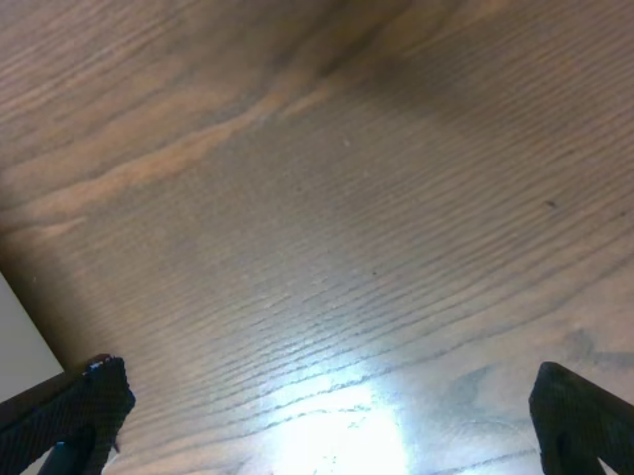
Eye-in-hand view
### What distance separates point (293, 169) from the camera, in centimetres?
25.1

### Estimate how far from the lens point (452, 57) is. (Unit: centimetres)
23.4

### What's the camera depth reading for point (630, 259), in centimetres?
23.1

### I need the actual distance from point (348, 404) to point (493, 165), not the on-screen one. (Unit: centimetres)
16.3

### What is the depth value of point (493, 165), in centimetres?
23.6

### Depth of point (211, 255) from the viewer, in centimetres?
26.2

